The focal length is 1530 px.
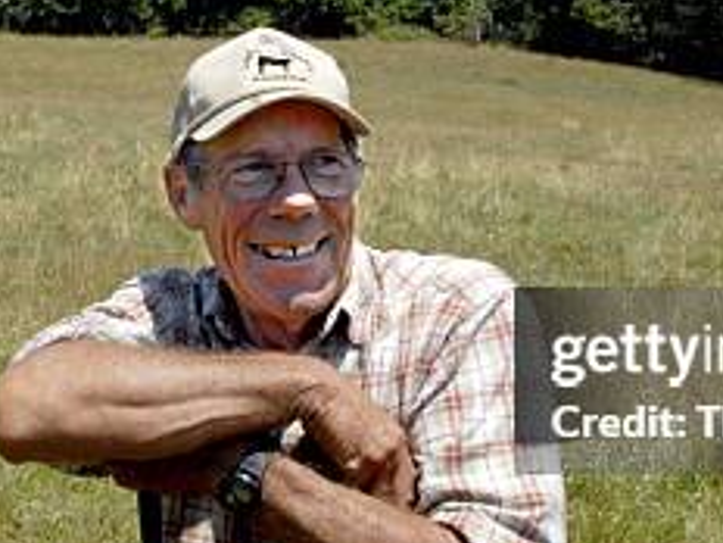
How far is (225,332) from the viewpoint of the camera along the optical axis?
8.78 feet

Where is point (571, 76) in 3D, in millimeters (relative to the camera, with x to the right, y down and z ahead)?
(8569, -7946, 62306)

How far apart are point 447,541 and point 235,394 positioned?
1.25 feet

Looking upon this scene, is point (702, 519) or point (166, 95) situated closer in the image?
point (702, 519)

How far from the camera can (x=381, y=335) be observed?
8.24 feet

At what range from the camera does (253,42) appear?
2446mm

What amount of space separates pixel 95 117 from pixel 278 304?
89.7 feet

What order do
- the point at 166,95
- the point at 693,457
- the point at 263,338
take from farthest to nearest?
the point at 166,95 > the point at 693,457 > the point at 263,338

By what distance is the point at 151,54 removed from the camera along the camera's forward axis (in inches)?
2332

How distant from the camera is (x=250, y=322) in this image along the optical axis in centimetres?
266

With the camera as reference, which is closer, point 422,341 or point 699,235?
point 422,341

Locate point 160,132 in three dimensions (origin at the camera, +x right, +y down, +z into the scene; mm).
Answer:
(-3369, -2325, 25559)

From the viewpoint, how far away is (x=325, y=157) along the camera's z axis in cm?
253

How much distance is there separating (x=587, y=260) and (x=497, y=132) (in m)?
20.9

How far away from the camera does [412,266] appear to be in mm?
2603

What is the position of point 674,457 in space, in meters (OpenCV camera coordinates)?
(1.28, 0.76, 6.32)

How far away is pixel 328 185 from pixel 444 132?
28.5m

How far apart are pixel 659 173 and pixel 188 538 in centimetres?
2009

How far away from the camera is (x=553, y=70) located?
6412 centimetres

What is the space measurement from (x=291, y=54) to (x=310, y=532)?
755 millimetres

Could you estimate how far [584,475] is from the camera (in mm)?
6061

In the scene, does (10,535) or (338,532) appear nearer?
(338,532)

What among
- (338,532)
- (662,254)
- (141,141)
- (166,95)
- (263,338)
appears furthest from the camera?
(166,95)
